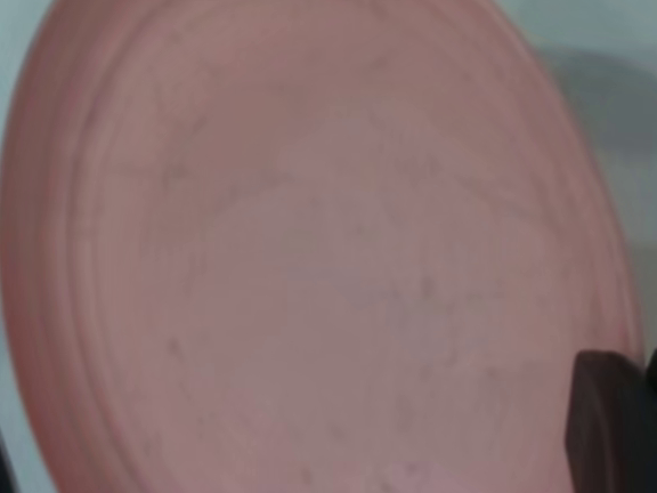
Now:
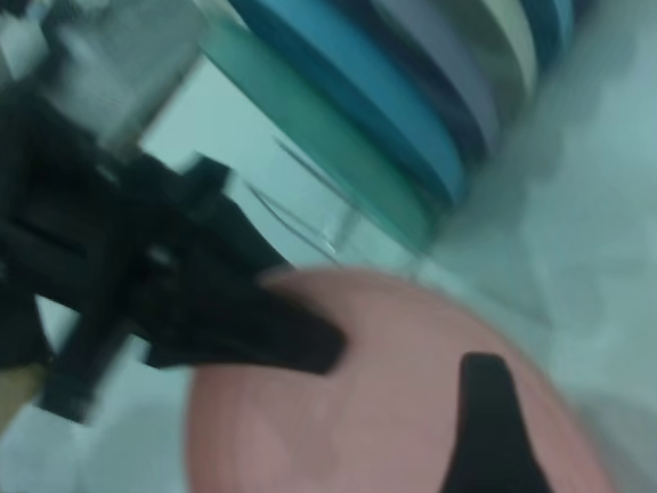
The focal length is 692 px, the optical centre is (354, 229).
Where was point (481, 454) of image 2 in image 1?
on the gripper
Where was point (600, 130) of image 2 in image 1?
out of view
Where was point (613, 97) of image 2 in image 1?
out of view
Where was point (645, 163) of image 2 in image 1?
out of view
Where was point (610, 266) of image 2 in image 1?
out of view
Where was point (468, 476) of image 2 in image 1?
on the gripper
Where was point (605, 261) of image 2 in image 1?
out of view
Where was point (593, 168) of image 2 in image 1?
out of view
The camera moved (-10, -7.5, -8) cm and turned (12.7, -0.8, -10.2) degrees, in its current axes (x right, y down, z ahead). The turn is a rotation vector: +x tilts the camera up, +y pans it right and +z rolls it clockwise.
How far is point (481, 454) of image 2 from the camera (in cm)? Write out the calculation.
Same point in image 1: it moves with the camera, so can't triangulate
Depth ≈ 9.1 cm
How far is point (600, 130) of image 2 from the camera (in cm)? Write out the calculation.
Same point in image 1: out of view, so can't triangulate
Depth ≈ 42.6 cm
